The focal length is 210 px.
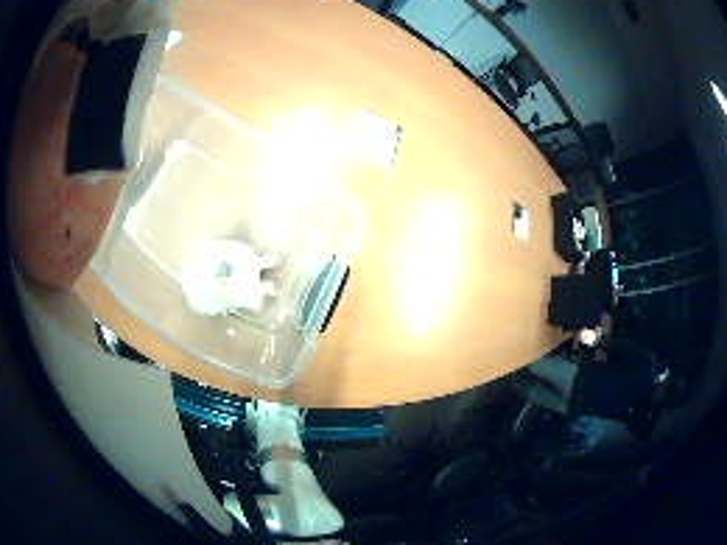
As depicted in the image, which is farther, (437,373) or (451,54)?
(451,54)

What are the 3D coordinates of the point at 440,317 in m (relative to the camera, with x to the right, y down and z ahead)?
(0.220, 0.140, 0.607)

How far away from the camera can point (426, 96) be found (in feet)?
1.837

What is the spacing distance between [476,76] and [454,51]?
1.531ft

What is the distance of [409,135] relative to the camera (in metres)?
0.539

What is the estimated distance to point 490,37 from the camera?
1026 mm

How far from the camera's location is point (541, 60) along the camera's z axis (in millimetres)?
1020

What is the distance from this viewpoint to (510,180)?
30.34 inches

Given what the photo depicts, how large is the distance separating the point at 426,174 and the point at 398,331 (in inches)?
18.02

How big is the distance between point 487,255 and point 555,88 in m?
3.012

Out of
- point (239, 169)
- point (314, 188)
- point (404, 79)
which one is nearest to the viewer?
point (314, 188)

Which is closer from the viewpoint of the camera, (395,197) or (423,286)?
(395,197)

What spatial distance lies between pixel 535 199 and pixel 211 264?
138.8 cm

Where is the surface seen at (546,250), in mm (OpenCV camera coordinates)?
(1030, -48, 934)

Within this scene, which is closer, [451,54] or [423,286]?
[423,286]

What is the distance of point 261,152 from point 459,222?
60.0 centimetres

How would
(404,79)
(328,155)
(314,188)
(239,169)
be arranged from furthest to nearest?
1. (404,79)
2. (328,155)
3. (239,169)
4. (314,188)

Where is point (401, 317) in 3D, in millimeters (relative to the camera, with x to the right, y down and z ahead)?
(95, 119, 554)

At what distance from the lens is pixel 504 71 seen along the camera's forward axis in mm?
1319

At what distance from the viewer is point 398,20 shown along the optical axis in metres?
1.214

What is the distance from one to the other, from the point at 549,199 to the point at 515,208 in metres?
0.563

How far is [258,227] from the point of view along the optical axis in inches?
15.80

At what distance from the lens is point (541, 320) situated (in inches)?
36.01
